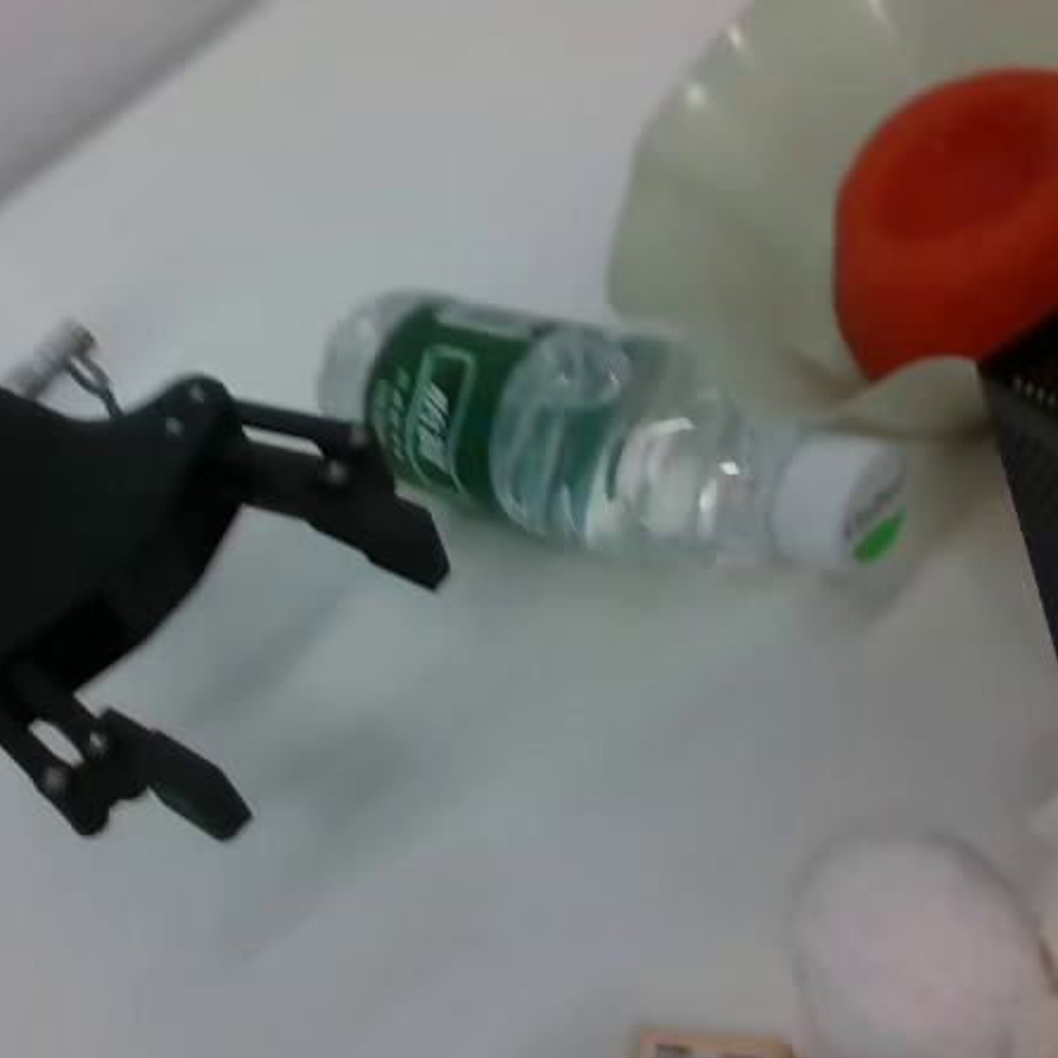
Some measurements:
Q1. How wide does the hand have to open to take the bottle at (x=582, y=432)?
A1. For the bottle at (x=582, y=432), the width is 5.6 centimeters.

